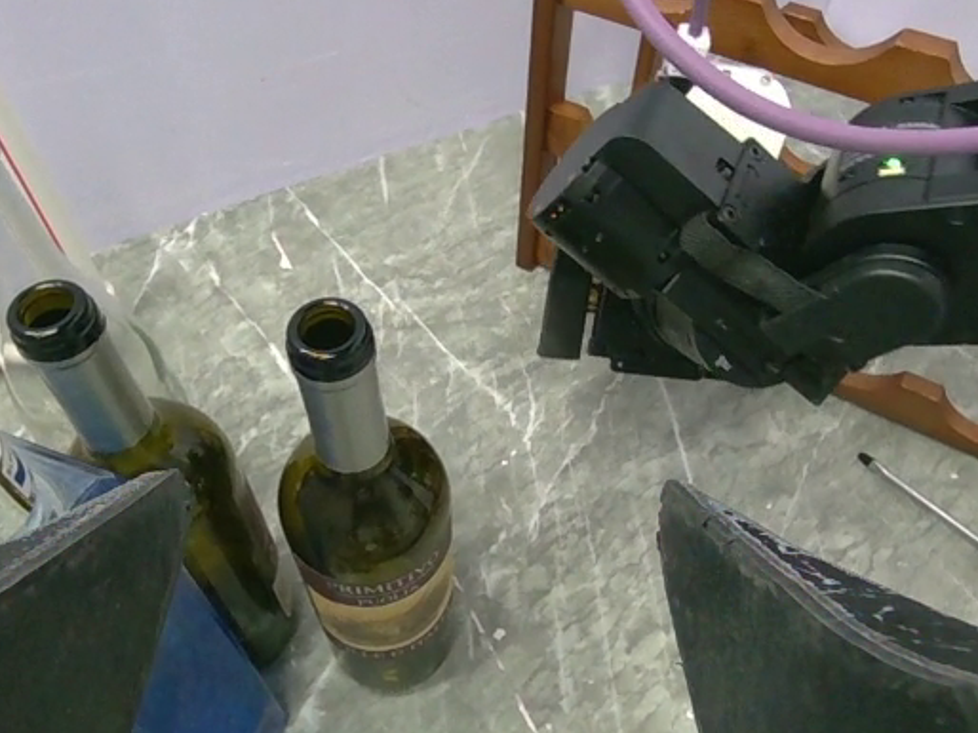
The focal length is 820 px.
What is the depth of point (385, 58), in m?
0.698
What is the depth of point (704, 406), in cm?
59.8
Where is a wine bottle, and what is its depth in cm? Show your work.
Pixel: (364, 490)
Opposite edges: (279, 498), (450, 491)
Apparent span = √((450 - 279)² + (498 - 491)²) = 171 px
Physical span ≈ 7.2 cm
Distance = focal length · physical span / apparent span = 820 · 7.2 / 171 = 34.5 cm
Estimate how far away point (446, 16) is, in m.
0.696
